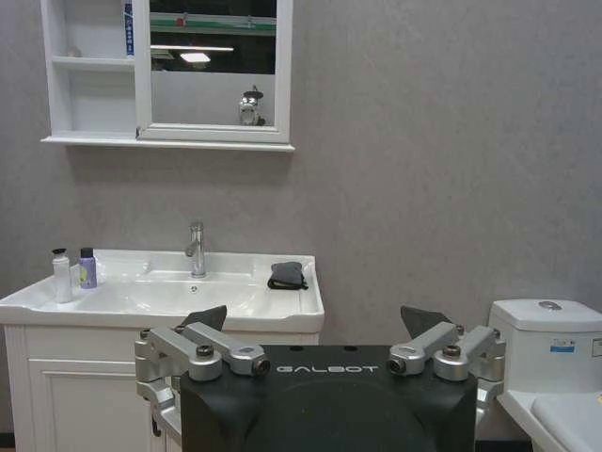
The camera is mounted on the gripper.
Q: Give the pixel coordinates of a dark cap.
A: 59,251
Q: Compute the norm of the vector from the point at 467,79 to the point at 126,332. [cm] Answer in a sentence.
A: Measured in 3D, the distance from the point at 467,79 to the point at 126,332 is 128.5 centimetres.
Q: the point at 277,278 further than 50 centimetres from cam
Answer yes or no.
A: Yes
